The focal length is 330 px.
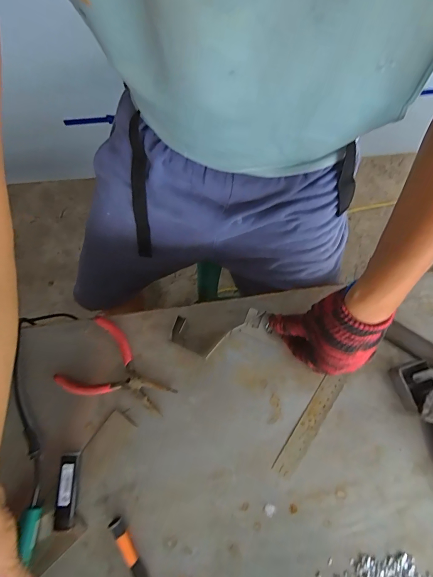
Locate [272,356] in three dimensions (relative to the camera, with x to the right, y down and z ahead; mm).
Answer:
(75, 91, 442)

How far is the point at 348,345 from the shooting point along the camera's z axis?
0.35 metres

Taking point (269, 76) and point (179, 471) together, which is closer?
point (269, 76)

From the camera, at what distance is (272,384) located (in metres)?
0.43

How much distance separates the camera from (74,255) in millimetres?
1354

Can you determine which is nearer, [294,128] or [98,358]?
[294,128]

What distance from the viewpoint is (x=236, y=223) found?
1.497ft

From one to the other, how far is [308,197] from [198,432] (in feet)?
1.10

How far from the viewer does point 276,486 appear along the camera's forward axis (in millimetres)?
398

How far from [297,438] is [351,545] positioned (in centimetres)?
12.7

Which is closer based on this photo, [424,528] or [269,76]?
[269,76]

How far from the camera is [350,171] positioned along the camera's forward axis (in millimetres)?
436

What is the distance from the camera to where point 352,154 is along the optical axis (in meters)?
0.42

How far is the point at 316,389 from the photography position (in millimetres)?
429

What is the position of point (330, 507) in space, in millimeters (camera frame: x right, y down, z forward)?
(137, 263, 394)

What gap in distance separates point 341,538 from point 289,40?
0.50 m

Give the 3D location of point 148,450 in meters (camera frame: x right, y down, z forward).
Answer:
(-0.085, 0.201, 0.407)

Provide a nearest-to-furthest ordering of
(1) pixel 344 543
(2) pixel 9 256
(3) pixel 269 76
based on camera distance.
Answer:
(3) pixel 269 76 → (2) pixel 9 256 → (1) pixel 344 543

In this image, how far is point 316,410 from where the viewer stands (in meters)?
0.42

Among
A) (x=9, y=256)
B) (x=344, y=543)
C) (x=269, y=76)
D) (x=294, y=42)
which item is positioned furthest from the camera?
(x=344, y=543)

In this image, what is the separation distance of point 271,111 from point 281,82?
30mm

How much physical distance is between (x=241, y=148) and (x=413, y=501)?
0.46 metres

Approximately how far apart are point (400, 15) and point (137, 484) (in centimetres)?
49.7
